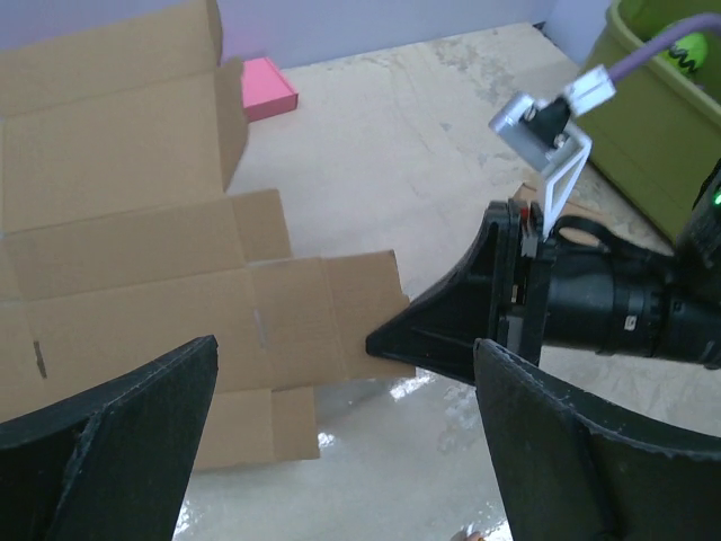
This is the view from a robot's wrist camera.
The sideways correction needed to align the end effector with the box near x=131, y=258 is 14.4 centimetres left.
